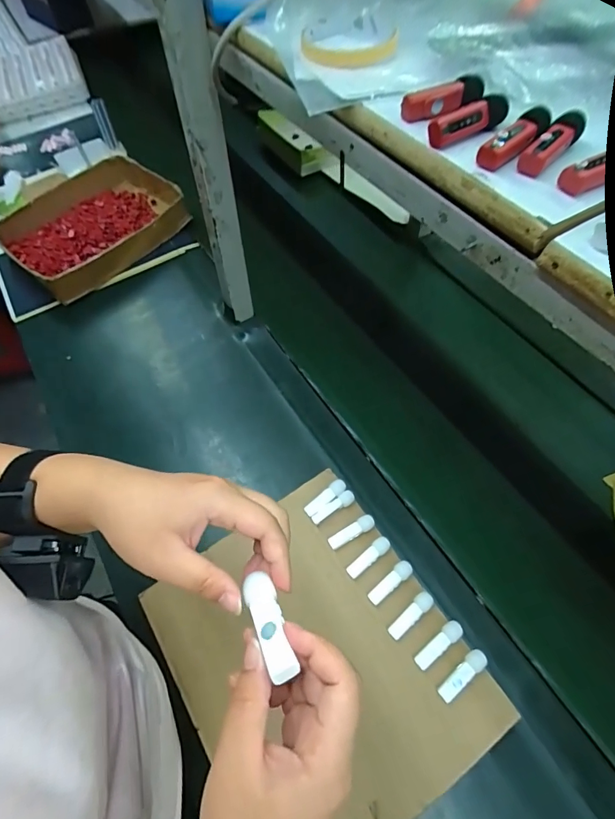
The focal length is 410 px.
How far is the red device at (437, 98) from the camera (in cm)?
29.3
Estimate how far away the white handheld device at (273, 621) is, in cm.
23.8
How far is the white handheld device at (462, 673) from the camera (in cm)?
45.6
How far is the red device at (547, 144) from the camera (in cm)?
26.1
